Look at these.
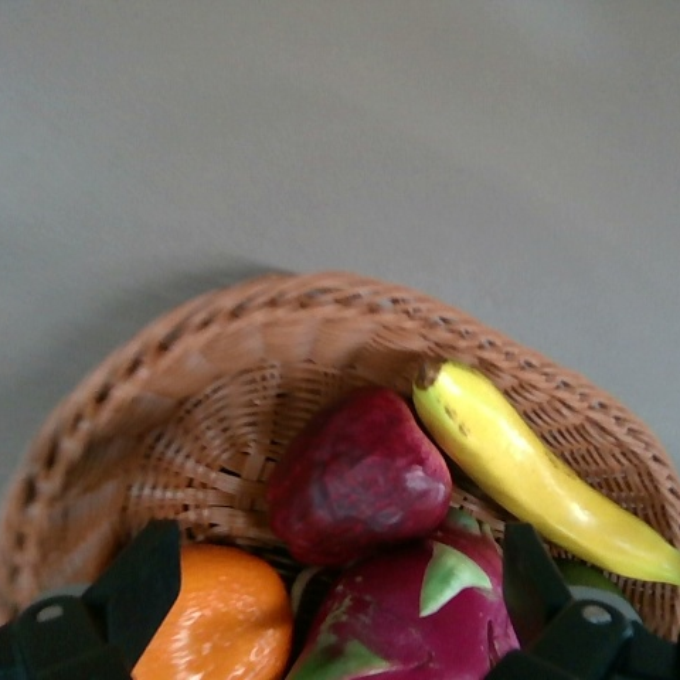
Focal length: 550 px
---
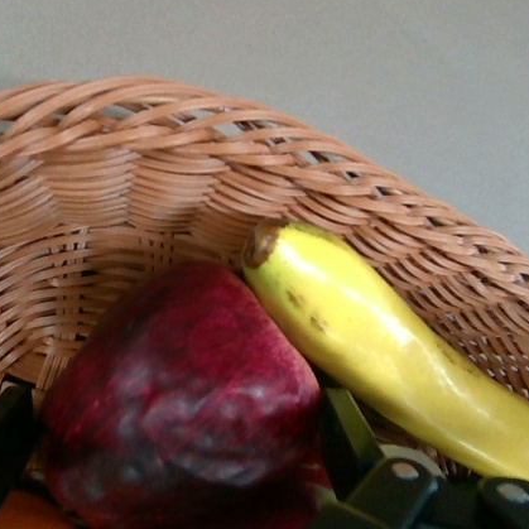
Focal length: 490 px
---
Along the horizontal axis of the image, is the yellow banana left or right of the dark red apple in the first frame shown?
right

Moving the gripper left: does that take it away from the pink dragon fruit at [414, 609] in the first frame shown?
Yes

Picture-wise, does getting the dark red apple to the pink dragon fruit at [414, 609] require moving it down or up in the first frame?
down

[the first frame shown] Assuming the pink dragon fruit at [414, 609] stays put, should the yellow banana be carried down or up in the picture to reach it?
down

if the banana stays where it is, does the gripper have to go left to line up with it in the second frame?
No

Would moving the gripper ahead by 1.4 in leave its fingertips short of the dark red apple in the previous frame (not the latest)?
Yes

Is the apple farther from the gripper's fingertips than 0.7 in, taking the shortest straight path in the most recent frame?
Yes

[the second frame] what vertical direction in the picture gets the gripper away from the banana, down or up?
down

